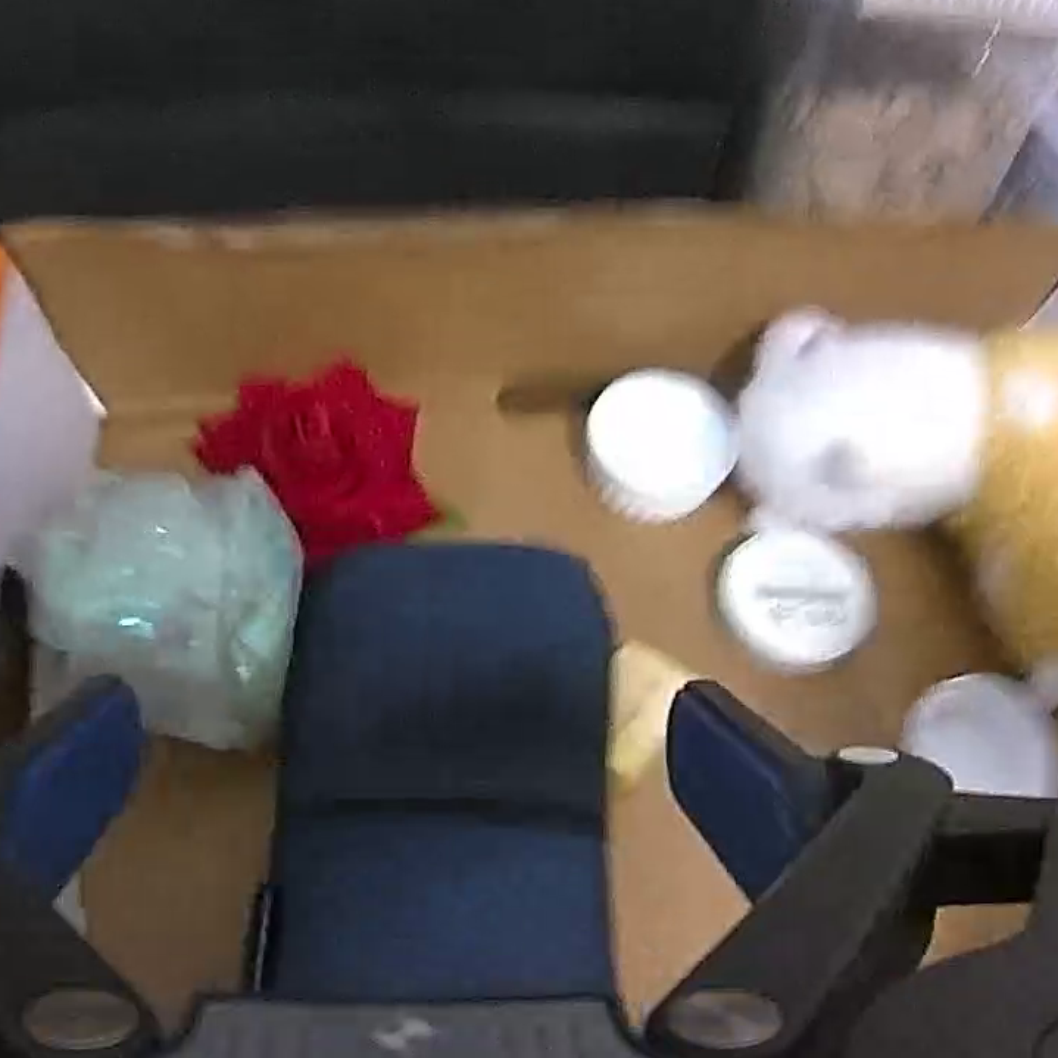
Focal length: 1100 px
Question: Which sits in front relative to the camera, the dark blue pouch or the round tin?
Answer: The dark blue pouch.

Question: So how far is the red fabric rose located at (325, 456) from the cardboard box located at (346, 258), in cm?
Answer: Roughly 5.1cm.

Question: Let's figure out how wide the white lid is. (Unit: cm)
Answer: Roughly 4.2cm.

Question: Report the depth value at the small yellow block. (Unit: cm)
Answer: Roughly 24.2cm.

